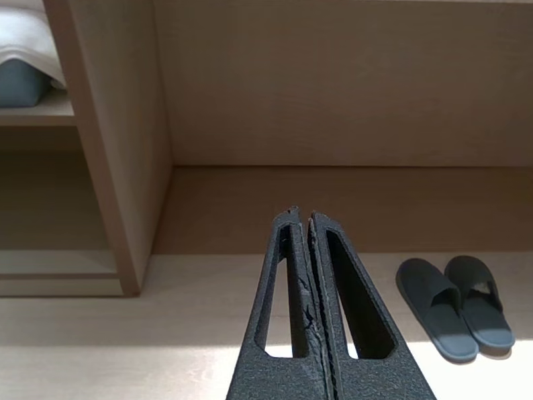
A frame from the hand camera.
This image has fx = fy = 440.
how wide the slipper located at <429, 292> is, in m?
0.103

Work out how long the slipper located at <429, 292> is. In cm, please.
26.0

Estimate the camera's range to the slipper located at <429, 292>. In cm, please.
91.9

